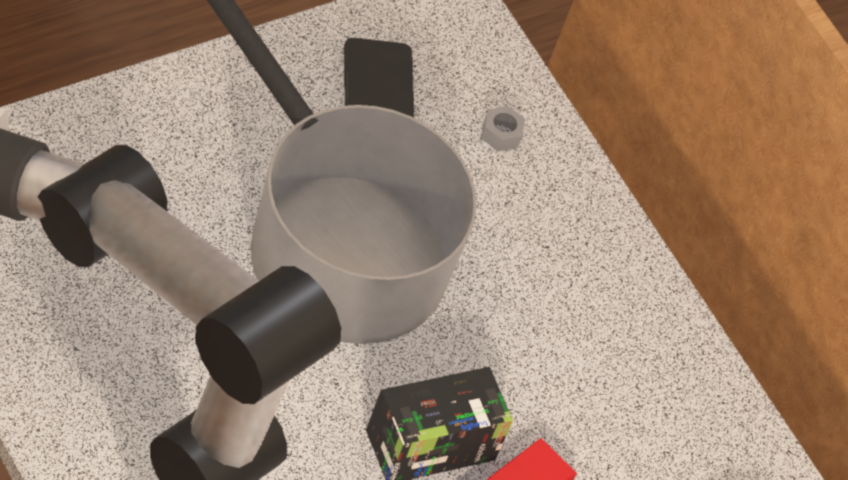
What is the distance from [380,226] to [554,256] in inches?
6.90

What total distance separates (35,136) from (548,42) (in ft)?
4.234

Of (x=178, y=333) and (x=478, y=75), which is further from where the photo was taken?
(x=478, y=75)

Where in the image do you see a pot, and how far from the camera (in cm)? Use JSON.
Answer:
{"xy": [358, 203], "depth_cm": 325.7}

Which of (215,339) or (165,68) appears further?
(165,68)

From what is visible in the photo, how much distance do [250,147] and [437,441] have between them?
0.400m

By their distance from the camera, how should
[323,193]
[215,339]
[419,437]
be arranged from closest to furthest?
[215,339] < [419,437] < [323,193]

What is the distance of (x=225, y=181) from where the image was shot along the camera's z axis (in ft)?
10.641

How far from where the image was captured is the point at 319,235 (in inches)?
126.98

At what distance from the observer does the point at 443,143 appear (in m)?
3.182

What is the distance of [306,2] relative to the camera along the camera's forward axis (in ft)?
14.241

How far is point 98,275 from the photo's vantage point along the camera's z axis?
3151mm

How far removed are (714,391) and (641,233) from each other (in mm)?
189

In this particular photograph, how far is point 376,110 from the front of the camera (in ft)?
10.458

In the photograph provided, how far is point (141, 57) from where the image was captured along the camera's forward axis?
13.889 feet

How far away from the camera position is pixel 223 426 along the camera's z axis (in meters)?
2.744

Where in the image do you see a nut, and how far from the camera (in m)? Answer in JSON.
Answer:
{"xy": [499, 136], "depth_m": 3.320}

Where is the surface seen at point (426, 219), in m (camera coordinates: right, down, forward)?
(0.002, -0.020, 3.263)

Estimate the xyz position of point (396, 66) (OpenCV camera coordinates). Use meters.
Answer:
(-0.028, -0.175, 3.358)
